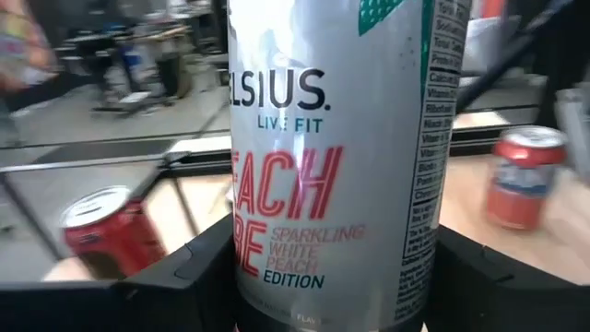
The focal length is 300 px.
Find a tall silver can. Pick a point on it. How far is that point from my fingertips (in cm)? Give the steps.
Where the fingertips would meet: at (325, 220), depth ≈ 11.0 cm
Tall silver can: at (345, 65), depth ≈ 5.7 cm
Forward = object depth − fingertip depth = 5.7 − 11.0 = -5.3 cm
Right of the fingertips ≈ -0.1 cm
Down from the fingertips ≈ -3.9 cm
Distance = √(forward² + right² + down²) = √((-5.3)² + (-0.1)² + (-3.9)²) = 6.6 cm
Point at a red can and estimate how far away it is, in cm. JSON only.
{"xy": [529, 150], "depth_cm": 32.3}
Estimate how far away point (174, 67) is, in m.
3.92
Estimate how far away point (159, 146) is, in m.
2.90
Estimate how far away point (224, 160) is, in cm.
63.8
